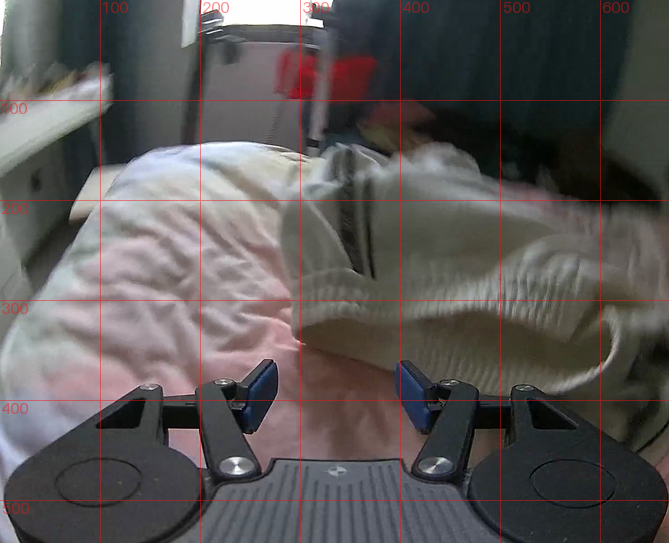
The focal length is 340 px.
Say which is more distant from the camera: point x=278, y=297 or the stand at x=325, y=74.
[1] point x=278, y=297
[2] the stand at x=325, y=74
[2] the stand at x=325, y=74

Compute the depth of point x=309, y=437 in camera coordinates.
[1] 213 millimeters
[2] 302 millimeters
[1] 213 millimeters

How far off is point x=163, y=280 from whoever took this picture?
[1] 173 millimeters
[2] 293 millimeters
[2] 293 millimeters

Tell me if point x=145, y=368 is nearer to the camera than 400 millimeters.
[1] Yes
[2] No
[1] Yes

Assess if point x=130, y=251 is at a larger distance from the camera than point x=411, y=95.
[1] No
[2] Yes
[1] No

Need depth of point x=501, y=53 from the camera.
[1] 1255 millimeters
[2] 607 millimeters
[1] 1255 millimeters

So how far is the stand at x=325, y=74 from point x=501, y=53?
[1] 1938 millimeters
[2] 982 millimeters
[2] 982 millimeters

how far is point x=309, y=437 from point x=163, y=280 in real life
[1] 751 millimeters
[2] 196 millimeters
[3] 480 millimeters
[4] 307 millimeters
[2] 196 millimeters

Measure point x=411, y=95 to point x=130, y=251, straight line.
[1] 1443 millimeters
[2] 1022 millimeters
[1] 1443 millimeters

